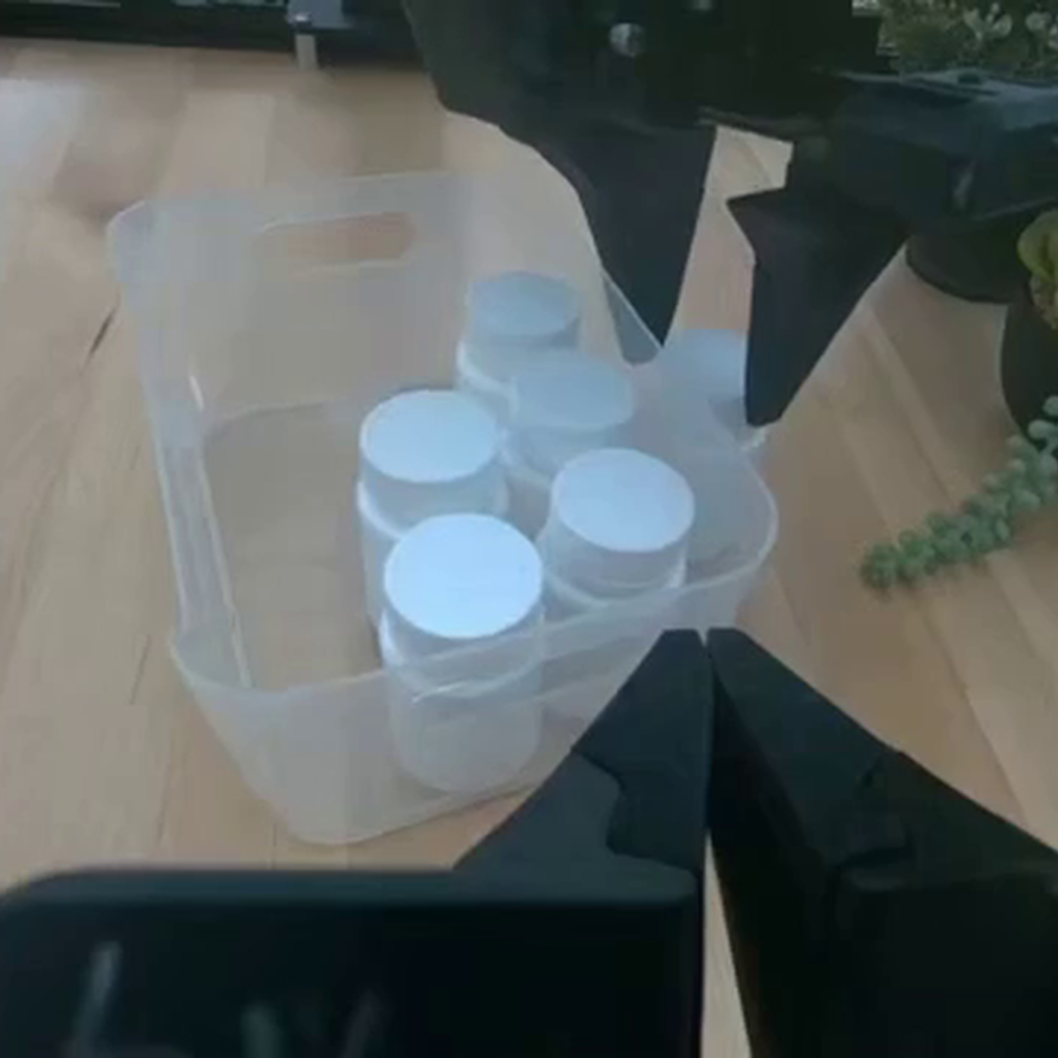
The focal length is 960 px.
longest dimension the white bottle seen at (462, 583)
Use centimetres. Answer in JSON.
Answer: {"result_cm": 7}
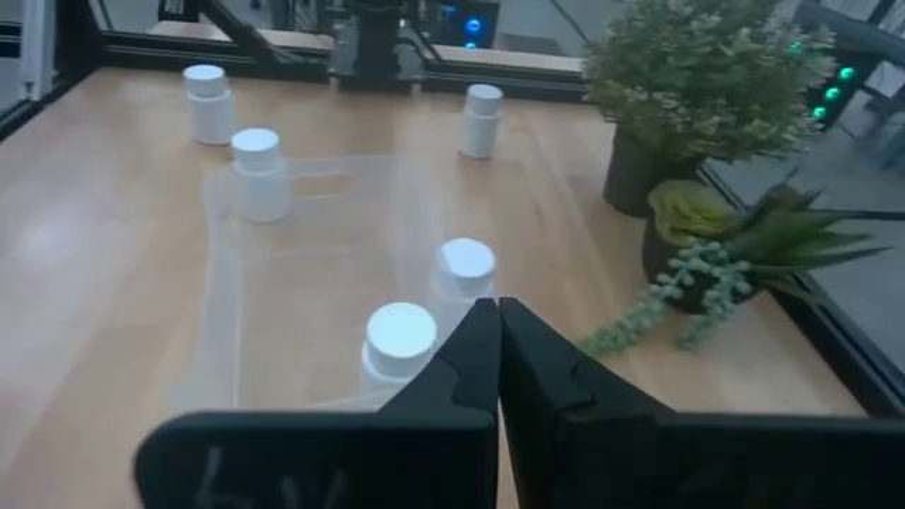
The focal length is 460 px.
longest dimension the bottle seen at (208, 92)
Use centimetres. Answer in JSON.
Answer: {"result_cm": 8}
